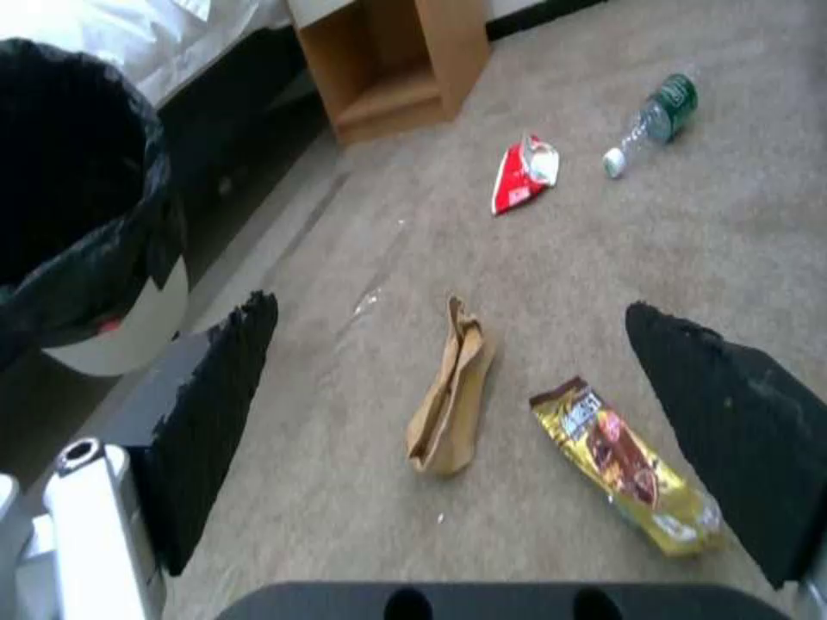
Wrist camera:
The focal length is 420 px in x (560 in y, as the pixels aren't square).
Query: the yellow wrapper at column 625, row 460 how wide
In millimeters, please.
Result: 61
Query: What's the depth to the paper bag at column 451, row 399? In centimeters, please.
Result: 46.9
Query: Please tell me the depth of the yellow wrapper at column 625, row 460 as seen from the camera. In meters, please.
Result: 0.397
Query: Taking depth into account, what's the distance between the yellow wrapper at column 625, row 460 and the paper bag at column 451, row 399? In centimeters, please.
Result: 17.8
